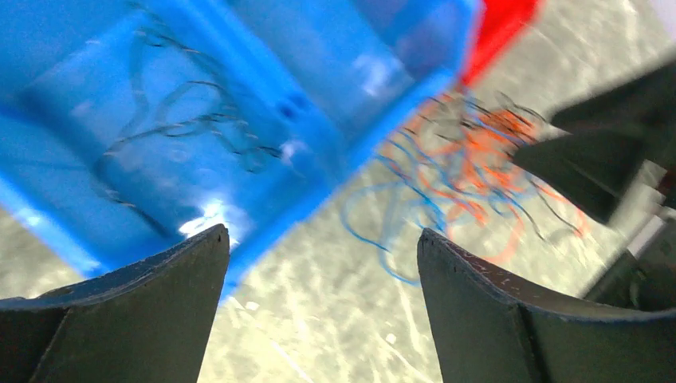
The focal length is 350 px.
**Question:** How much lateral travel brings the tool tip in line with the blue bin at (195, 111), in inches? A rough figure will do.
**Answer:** 5 inches left.

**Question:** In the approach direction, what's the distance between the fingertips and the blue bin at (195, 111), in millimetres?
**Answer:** 162 millimetres.

